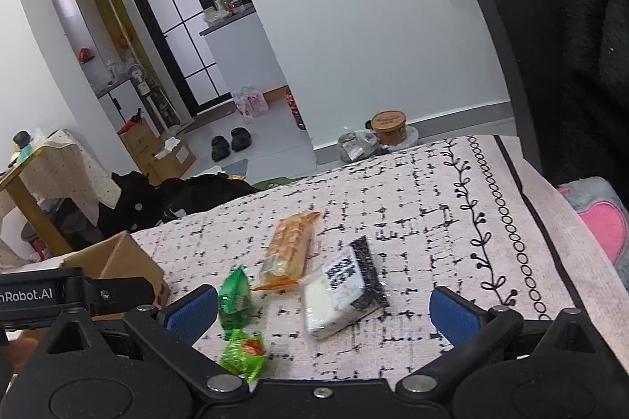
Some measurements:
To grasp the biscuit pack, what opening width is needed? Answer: ~4.2 cm
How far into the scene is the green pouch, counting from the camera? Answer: ~26.2 cm
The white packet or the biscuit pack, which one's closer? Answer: The white packet
